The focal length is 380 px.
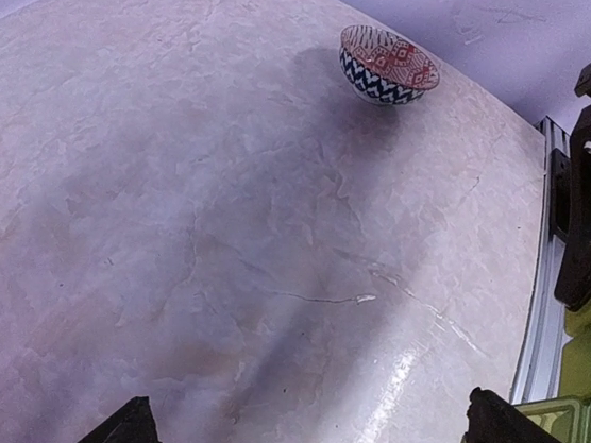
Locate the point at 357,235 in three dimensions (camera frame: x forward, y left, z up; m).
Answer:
(0.290, -0.048, -0.011)

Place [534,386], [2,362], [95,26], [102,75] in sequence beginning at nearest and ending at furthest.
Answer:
[2,362] < [534,386] < [102,75] < [95,26]

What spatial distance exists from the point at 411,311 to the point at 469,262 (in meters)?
0.086

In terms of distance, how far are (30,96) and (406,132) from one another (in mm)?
387

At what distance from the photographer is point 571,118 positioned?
0.533m

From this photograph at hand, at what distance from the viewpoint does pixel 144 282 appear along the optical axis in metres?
0.225

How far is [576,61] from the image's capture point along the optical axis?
0.467 m

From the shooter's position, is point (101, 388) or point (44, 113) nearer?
point (101, 388)

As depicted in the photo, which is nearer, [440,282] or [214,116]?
[440,282]

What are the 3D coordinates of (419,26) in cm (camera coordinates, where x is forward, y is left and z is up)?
(59.1, -22.0, 35.5)

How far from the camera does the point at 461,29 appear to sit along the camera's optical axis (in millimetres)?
554

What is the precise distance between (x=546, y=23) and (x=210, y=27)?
524 mm

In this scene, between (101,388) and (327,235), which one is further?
(327,235)

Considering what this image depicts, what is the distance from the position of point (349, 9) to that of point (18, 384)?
0.640 meters

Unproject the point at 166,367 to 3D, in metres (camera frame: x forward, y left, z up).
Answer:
(0.200, 0.076, -0.084)

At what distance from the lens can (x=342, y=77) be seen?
413mm

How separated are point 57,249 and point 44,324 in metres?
0.053

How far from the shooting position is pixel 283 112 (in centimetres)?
34.9

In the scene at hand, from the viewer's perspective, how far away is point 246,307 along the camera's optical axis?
23.4cm

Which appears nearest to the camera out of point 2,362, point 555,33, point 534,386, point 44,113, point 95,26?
point 2,362

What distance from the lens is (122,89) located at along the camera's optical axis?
314mm

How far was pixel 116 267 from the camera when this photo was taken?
0.224 m

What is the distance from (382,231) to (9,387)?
11.46 inches
